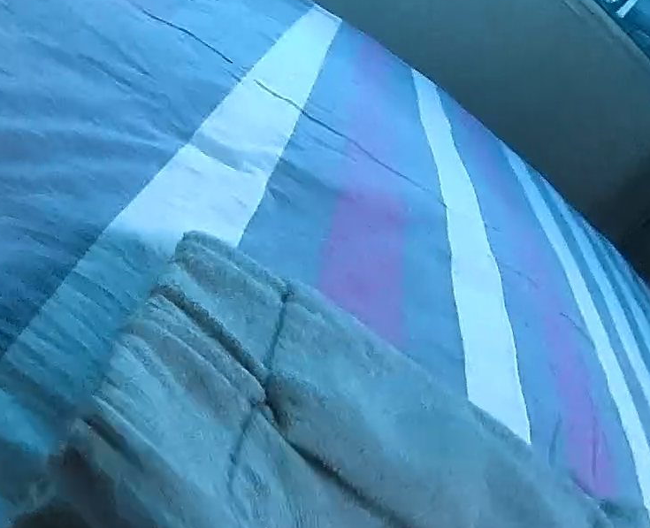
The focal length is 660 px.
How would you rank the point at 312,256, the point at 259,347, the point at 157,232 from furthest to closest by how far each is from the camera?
the point at 312,256
the point at 157,232
the point at 259,347

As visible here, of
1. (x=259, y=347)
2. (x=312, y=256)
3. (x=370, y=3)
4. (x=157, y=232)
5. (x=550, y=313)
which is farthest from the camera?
(x=370, y=3)

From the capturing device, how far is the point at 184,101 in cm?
40.4

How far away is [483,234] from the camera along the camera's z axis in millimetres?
603

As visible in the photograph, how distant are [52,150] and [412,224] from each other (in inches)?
11.16

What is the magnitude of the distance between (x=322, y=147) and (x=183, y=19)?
0.175m

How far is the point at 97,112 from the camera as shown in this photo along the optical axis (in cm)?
32.7

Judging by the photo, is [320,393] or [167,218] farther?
[167,218]

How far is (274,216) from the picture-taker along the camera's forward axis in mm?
360

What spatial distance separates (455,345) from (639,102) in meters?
1.761

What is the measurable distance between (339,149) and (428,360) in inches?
8.63

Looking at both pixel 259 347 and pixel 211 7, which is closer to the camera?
pixel 259 347

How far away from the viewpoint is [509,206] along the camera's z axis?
0.774 m

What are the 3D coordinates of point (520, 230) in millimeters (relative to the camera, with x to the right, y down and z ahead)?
(217, -44, 720)

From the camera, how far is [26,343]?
7.53 inches

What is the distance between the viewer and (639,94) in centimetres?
179.9

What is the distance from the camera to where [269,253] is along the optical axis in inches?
12.88

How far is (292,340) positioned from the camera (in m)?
0.219

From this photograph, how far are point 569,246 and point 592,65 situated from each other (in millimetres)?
1144

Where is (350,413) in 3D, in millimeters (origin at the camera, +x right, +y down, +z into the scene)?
(9, 49, 216)

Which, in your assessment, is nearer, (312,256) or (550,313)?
(312,256)

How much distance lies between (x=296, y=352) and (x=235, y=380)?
34 mm

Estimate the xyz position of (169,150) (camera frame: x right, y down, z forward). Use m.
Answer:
(-0.080, -0.062, 0.343)
